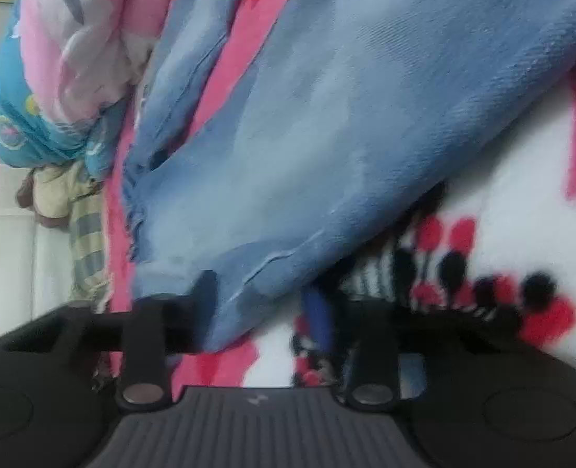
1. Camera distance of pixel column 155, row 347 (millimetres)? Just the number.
74
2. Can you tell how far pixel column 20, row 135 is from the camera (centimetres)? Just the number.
83.0
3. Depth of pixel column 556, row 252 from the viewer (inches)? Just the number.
3.2
